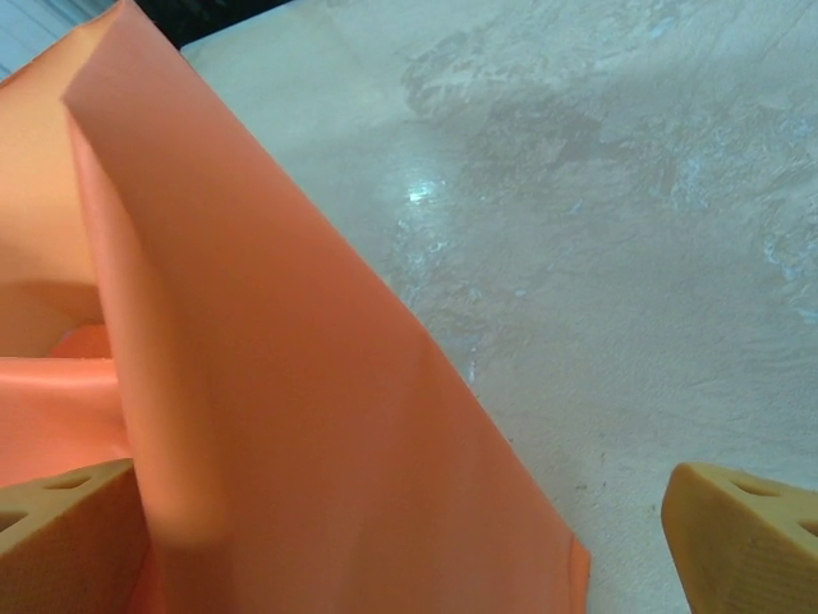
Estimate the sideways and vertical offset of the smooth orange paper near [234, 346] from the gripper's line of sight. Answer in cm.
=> Left by 2.7 centimeters, up by 3.2 centimeters
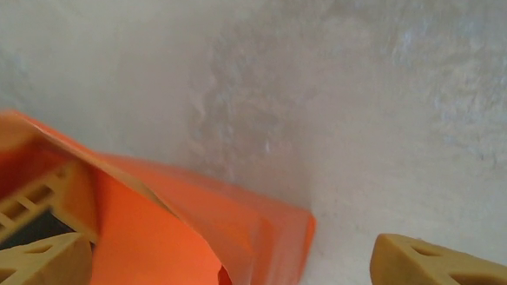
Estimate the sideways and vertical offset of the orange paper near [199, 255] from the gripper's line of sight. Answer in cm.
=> Left by 1.4 centimeters, down by 4.7 centimeters
